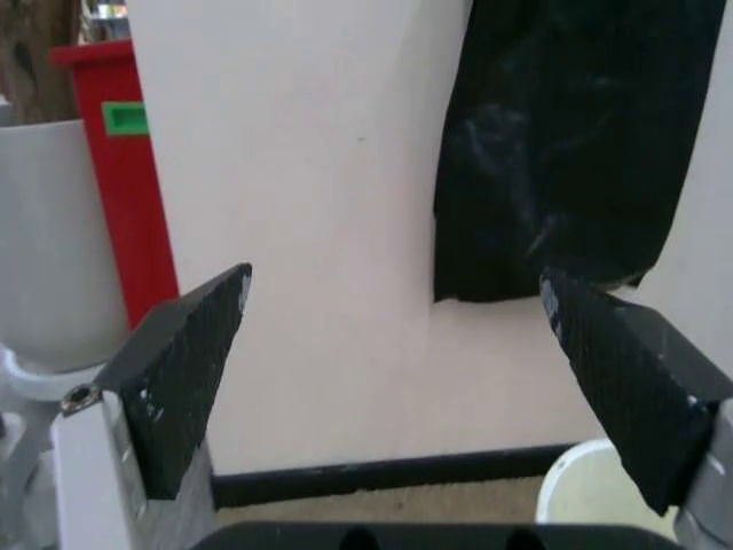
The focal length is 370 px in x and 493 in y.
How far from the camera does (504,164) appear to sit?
0.48m

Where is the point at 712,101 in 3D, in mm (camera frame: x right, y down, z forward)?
(475, -181, 509)

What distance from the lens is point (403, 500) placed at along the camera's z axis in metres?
0.69

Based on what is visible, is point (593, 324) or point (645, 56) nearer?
point (593, 324)

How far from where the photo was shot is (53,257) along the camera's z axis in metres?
0.70

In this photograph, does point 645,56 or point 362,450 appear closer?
point 645,56

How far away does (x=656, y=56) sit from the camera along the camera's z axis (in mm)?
448

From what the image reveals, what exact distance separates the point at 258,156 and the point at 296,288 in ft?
0.51

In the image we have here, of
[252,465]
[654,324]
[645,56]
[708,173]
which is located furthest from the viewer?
[252,465]

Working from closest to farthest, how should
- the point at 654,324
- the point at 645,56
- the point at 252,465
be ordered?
the point at 654,324 < the point at 645,56 < the point at 252,465

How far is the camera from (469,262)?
52.9 centimetres

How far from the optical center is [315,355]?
60.8cm

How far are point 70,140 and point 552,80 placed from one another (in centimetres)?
79.8

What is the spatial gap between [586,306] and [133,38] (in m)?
0.54

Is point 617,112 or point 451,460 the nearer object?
point 617,112

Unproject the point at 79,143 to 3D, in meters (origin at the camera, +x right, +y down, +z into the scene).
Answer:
(-0.528, -0.184, 0.674)

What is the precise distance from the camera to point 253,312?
0.57 meters

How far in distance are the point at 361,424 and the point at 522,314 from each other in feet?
1.01

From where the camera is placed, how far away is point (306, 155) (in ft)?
1.65

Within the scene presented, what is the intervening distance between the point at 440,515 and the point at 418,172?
0.45 meters

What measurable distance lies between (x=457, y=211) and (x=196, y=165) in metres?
0.36

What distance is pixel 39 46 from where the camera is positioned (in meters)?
0.72

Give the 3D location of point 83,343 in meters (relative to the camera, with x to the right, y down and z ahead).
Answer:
(-0.608, 0.106, 0.786)
